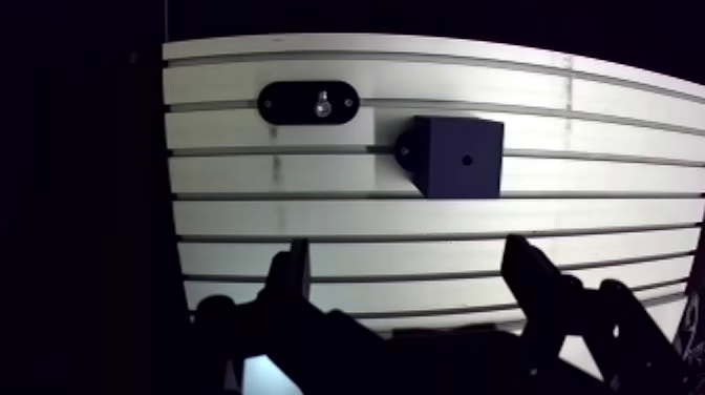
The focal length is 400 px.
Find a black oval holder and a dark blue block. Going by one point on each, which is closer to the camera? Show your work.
Black oval holder: pixel (308, 103), depth ≈ 40.1 cm
Dark blue block: pixel (454, 158), depth ≈ 35.9 cm
Depths: 35.9 < 40.1
Closer: dark blue block
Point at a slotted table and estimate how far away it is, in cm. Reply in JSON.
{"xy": [315, 221], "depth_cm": 44.5}
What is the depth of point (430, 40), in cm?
39.7
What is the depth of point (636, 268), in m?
0.479
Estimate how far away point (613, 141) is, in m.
0.428
